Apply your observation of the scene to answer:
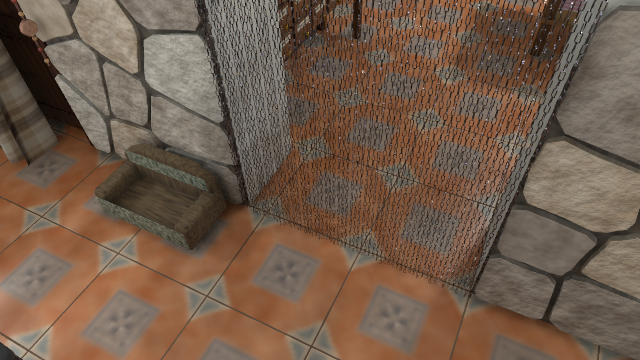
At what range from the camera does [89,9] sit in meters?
1.39

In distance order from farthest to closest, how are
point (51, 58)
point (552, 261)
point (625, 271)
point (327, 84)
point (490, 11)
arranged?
1. point (490, 11)
2. point (327, 84)
3. point (51, 58)
4. point (552, 261)
5. point (625, 271)

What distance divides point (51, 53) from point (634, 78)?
179.8cm

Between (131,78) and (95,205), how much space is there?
1.943ft

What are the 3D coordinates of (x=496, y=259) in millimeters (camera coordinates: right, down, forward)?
(517, 233, 1324)

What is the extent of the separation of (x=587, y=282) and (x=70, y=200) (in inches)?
73.25

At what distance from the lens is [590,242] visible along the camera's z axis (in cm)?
111.6

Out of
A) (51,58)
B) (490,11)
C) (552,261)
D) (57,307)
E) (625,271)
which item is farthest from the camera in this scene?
(490,11)

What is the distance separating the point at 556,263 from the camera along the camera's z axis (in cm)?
121.9

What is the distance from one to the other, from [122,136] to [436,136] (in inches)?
53.24

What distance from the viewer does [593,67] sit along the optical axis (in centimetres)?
83.5

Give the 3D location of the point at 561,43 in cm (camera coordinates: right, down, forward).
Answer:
(135.7, -76.7, 253.8)

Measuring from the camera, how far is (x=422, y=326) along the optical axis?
1.45 m

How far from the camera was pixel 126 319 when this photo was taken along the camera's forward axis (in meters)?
1.49

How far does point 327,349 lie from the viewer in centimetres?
140.7

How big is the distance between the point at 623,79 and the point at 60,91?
2.04 metres

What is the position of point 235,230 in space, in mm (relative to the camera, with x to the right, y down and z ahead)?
(-322, 193, 1722)

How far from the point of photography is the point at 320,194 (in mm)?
1833

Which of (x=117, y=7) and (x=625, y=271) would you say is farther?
(x=117, y=7)

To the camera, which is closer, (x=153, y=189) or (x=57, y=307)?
(x=57, y=307)

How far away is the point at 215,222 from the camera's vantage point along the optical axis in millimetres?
1750

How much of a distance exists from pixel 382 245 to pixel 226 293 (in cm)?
58.1

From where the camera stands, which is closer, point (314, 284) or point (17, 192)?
point (314, 284)
